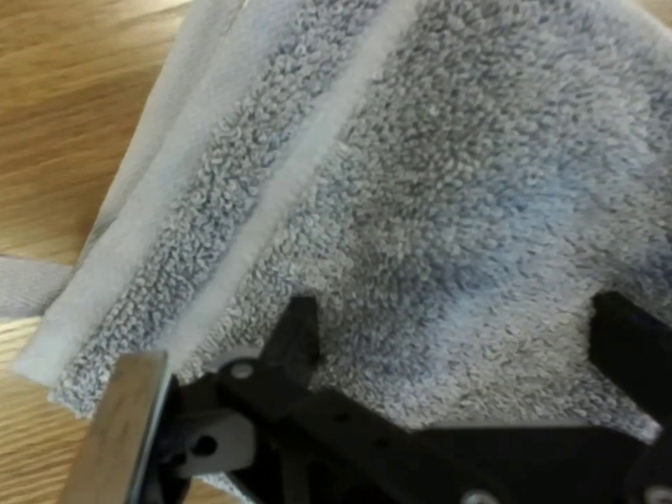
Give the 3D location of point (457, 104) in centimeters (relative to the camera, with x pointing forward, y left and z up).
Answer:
(14.4, -3.5, 4.2)

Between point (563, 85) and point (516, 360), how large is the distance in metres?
0.09

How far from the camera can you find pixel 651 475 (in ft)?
0.23

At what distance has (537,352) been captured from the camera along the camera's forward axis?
6.33 inches

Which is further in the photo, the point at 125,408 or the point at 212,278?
the point at 212,278

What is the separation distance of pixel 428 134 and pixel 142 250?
0.309 feet

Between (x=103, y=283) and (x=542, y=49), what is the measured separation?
0.15 metres

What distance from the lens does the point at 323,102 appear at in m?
0.15

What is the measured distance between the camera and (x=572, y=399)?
163 mm

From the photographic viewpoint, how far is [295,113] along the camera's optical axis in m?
0.15

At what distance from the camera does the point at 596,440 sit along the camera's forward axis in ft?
0.29

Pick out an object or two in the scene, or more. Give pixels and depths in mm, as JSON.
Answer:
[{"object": "cloth", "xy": [462, 160], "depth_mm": 146}]

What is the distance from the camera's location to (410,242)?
0.502 ft

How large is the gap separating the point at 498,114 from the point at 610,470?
0.10 m

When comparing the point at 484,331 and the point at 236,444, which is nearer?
the point at 236,444

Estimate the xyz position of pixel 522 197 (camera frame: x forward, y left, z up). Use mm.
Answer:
(147, -55, 16)

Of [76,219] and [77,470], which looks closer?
[77,470]

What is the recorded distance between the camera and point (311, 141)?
15.1 centimetres
